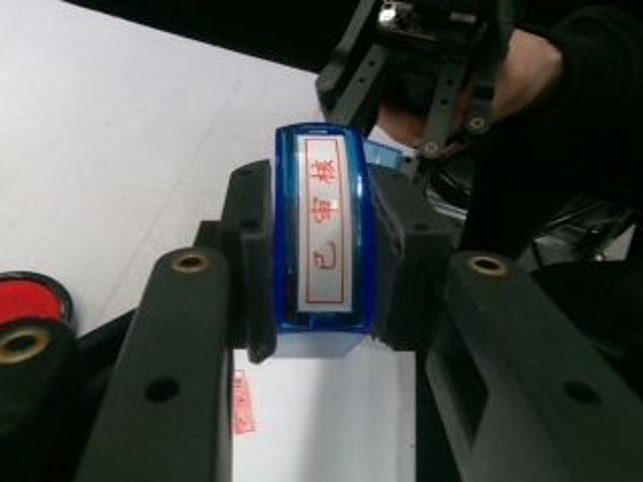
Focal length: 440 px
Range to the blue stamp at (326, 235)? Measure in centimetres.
From where the picture was taken, the blue stamp at (326, 235) is about 9.9 centimetres away.
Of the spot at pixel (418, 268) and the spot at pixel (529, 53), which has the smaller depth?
From the camera's viewpoint, the closer of the spot at pixel (418, 268) and the spot at pixel (529, 53) is the spot at pixel (418, 268).
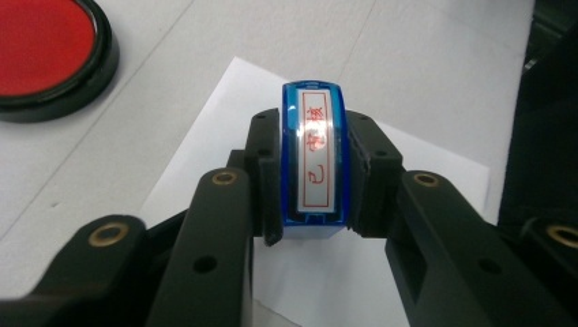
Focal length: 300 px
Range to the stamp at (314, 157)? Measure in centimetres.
From where the picture was taken, the stamp at (314, 157) is about 9.0 centimetres away.
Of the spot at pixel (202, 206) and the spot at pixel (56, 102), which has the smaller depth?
From the camera's viewpoint, the closer of the spot at pixel (202, 206) and the spot at pixel (56, 102) is the spot at pixel (202, 206).
